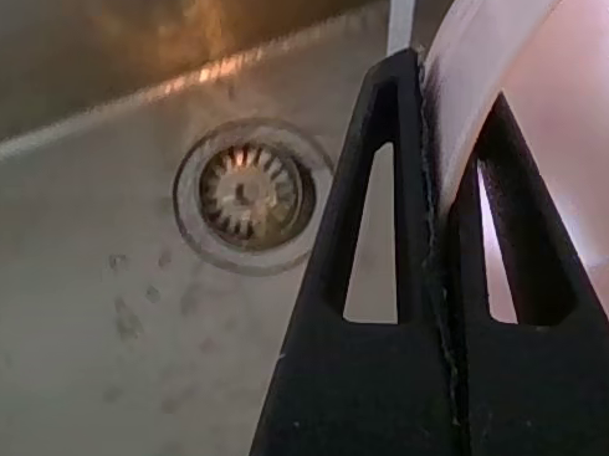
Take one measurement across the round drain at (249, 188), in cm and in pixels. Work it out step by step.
True span ≈ 11.3 cm
Edges: (225, 268), (271, 122)
Span in the image = √((271 - 225)² + (268 - 122)²) = 153 px
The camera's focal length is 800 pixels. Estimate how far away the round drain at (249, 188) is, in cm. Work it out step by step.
Distance = focal length · true span / span in the image = 800 · 11.3 / 153 = 59.1 cm
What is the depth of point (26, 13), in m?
0.476
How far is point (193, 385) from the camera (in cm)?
50.8
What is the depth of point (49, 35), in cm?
50.0
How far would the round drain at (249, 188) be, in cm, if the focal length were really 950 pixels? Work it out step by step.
Distance = focal length · true span / span in the image = 950 · 11.3 / 153 = 70.2 cm
